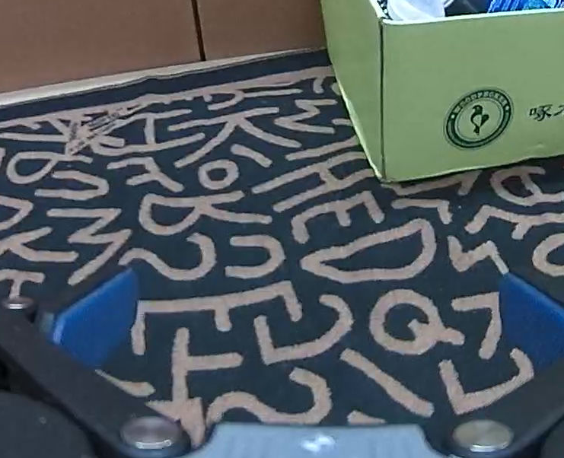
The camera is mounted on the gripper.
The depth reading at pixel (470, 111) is 0.247 meters.
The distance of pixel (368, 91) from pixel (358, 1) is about 0.044 meters.
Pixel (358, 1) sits 0.249 meters from the camera.
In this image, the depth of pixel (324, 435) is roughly 0.066 meters.
